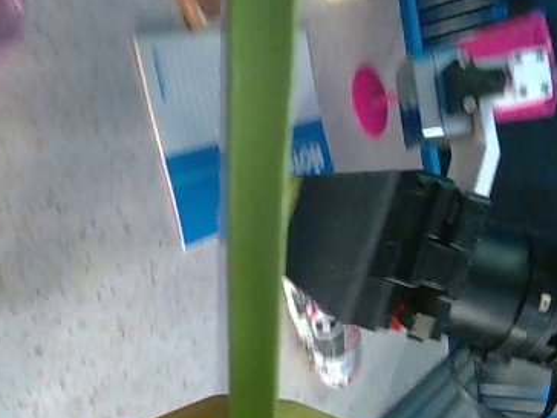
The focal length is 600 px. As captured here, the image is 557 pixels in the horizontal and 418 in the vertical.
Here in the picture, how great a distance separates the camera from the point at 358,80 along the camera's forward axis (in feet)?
1.97

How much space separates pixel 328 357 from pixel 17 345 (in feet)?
0.81

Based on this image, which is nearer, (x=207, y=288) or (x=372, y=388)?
(x=207, y=288)

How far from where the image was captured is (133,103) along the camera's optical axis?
360 mm

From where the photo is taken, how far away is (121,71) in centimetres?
35.4

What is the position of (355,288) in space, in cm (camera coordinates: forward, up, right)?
(21.7, -2.9, 2.8)

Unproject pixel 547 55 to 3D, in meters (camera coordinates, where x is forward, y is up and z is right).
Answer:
(0.512, 0.129, 0.225)

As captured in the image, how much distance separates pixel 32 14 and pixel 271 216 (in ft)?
1.00

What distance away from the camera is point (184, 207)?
0.38 metres

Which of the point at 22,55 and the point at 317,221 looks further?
the point at 22,55

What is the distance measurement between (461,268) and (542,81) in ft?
1.14

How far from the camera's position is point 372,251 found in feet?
0.71

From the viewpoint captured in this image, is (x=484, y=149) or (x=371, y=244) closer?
(x=371, y=244)

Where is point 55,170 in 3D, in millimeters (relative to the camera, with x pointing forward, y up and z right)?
(311, 20, -119)

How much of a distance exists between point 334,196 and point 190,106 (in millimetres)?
205

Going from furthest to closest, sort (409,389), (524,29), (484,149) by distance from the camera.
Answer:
(409,389) → (524,29) → (484,149)

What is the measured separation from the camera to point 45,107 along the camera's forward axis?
309mm

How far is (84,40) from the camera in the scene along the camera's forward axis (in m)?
0.33

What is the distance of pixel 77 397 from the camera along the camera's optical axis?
12.14 inches

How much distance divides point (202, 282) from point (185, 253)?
0.03 metres

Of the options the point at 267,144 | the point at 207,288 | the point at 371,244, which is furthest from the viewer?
the point at 207,288

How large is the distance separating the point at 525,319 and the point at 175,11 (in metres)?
0.29

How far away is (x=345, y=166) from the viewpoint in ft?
1.85
